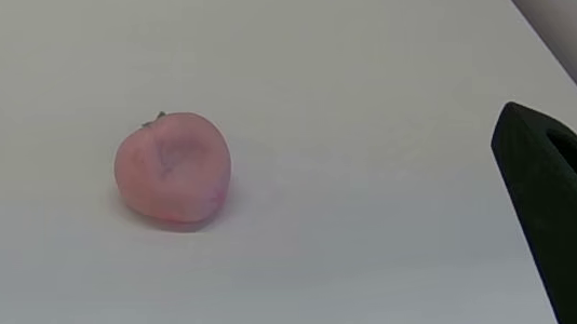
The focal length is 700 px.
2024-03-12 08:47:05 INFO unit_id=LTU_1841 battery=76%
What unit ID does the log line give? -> LTU_1841
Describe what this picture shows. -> A pinkish, rounded object like a fruit, with a bit of green at its top, sits on a pale surface, and a dark gripper finger shows at the right edge.
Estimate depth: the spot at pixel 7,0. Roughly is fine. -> 571 mm.
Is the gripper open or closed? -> I can't tell for sure, because only one dark finger is in view at the right edge.
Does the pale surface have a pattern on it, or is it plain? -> It looks plain, with no clear pattern.
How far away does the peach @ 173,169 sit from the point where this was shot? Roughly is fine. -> 349 mm.
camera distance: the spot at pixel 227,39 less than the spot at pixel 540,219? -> No.
